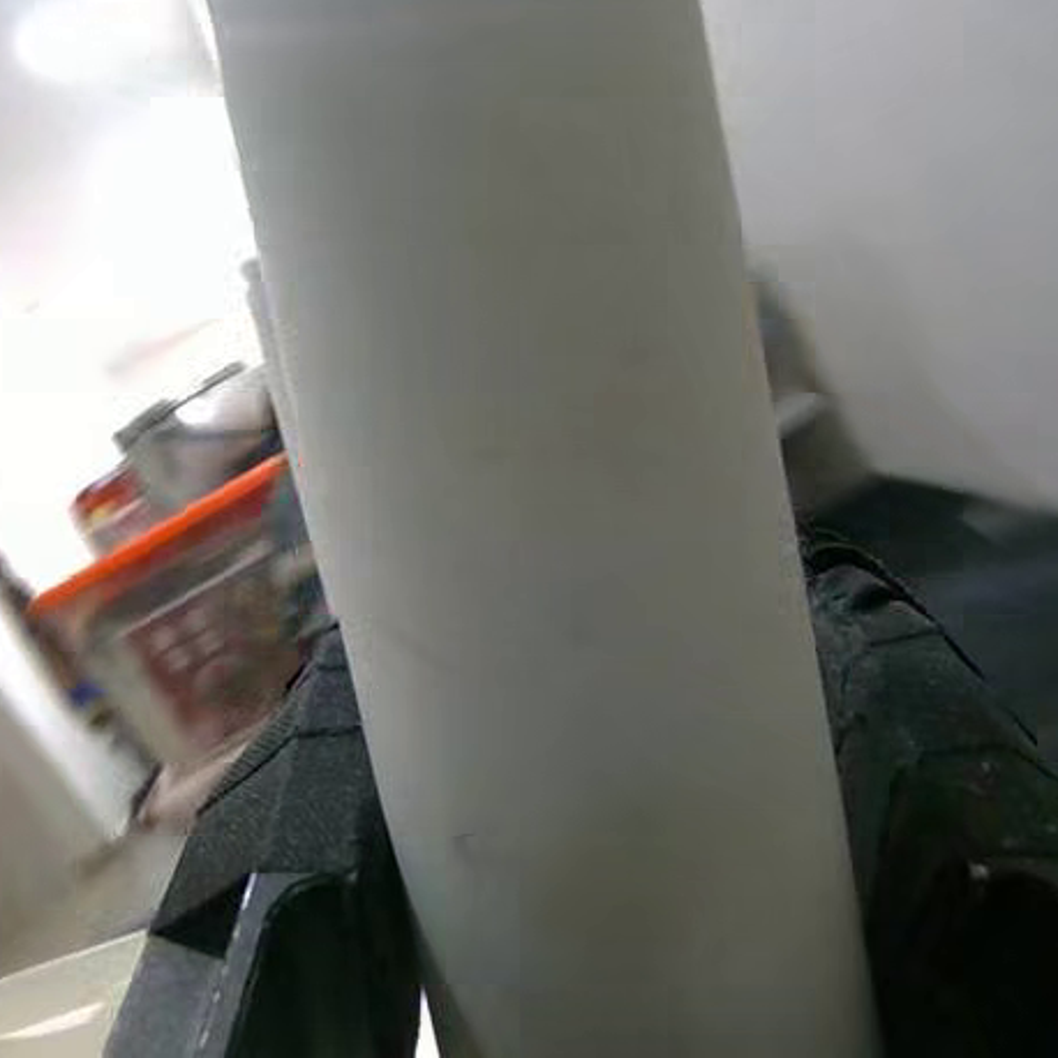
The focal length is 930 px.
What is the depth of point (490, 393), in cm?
5.5
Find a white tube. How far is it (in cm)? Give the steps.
Location: (486, 169)
Endpoints: (315, 543), (776, 458)
Size in the image = √((776 − 315)² + (543 − 458)²) = 469 px
Actual size ≈ 3.0 cm
Distance = focal length × actual size ÷ size in the image = 930 × 3.0 ÷ 469 = 5.9 cm
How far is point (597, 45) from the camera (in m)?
0.06
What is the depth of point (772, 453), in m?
0.06
